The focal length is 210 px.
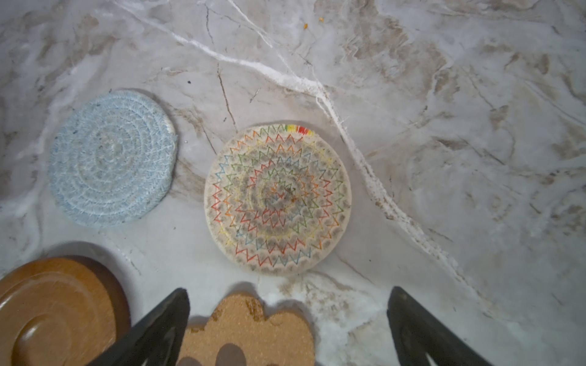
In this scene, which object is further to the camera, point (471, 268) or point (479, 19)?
point (479, 19)

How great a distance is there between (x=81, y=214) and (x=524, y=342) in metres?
0.311

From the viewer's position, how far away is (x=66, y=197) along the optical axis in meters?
0.159

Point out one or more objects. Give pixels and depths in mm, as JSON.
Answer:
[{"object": "paw coaster", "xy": [254, 326], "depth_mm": 131}]

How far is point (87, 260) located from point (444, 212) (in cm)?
26.0

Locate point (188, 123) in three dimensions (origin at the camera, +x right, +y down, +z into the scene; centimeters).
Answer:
(-8.3, -4.5, 17.2)

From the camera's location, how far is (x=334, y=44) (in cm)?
17.9

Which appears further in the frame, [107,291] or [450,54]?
[450,54]

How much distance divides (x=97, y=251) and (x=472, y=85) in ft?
1.031

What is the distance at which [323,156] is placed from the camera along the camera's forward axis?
0.153 m

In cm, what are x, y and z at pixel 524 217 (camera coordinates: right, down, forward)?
(16.4, 2.3, 14.3)

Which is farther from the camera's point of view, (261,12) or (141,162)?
(261,12)

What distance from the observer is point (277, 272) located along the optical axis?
13.6cm

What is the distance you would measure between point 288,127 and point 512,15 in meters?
0.213

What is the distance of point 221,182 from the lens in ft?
0.511

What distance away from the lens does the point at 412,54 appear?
0.173m

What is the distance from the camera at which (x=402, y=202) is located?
14.9cm

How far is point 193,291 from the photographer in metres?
0.144
